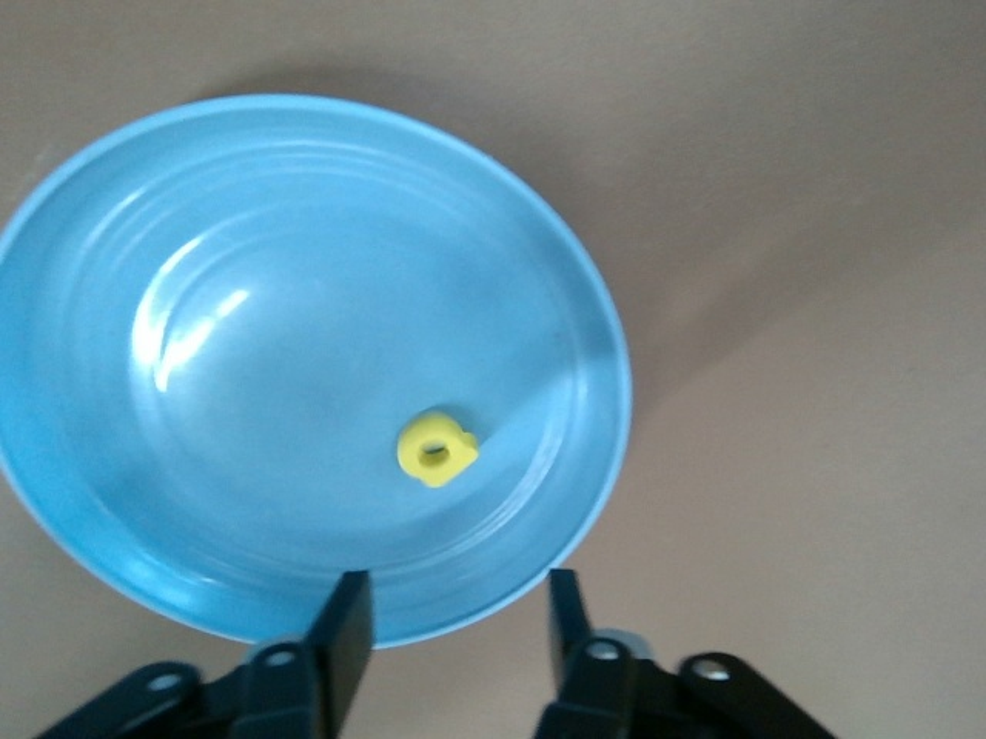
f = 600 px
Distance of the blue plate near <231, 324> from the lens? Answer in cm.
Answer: 18.8 centimetres.
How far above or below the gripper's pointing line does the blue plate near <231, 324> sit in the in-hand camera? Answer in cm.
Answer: Up 7.6 centimetres.
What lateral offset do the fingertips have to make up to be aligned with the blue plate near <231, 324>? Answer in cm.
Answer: Left 7.4 centimetres.
